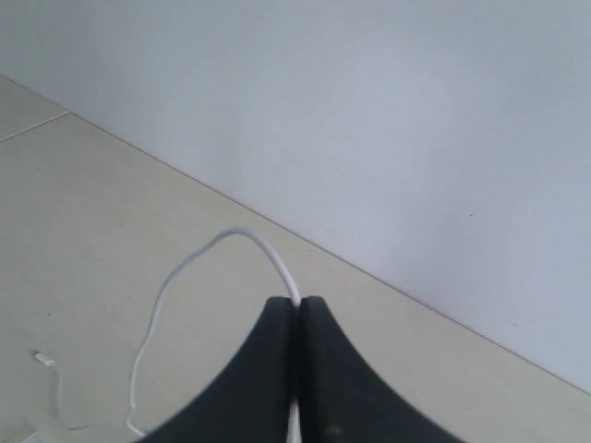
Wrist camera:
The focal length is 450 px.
Does the spot at (204, 263) or the spot at (453, 200) sit farther from the camera? Use a full sentence.
In this photo, of the spot at (204, 263) and the spot at (453, 200), the more distant one is the spot at (204, 263).
Find the distance between the spot at (275, 391) and the spot at (67, 27). Report lengths in millimetres. Use a full sentence.
The vector from the spot at (275, 391) to the spot at (67, 27) has a length of 863 millimetres.
Tell me the distance between the camera and the spot at (95, 243). Report lengths in millimetres. Tell me briefly.
The spot at (95, 243) is at a depth of 658 millimetres.
What's the depth to the spot at (275, 391)? Report lengths in millimetres. Use a full sentence.
From where the picture was taken, the spot at (275, 391) is about 74 millimetres away.
